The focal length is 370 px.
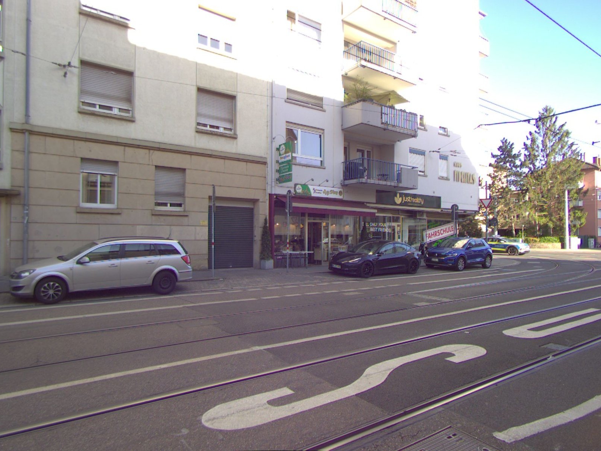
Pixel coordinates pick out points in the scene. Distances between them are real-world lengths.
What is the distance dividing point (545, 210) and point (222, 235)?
56.6 m

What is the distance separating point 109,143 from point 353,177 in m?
10.9

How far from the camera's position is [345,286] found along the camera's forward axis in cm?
1109

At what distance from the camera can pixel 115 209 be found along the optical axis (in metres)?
12.8

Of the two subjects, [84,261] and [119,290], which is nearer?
[84,261]

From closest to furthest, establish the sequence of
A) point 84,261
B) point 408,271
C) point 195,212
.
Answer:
1. point 84,261
2. point 195,212
3. point 408,271

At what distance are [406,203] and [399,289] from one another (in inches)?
527

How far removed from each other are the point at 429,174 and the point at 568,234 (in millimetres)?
43171

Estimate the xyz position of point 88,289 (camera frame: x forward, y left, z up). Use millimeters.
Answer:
(9769, 5770, -1678)

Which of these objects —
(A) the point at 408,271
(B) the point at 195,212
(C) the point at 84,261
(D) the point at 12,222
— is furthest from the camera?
(A) the point at 408,271

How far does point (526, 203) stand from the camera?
188 feet

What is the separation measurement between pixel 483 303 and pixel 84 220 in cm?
1218

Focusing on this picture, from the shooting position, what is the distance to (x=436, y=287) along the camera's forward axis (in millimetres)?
10613

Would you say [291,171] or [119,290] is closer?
[119,290]

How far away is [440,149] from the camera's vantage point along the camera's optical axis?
2463cm

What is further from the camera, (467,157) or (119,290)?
(467,157)

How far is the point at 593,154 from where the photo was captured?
6979 centimetres

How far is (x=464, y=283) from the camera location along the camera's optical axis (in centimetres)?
1154

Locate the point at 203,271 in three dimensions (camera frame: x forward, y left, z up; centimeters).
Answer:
(1368, 365, -166)

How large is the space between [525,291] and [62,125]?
48.4 feet

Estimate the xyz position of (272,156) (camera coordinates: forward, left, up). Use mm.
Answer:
(16786, 1304, 3004)

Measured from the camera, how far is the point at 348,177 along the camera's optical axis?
18.6 metres

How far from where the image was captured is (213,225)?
1546cm
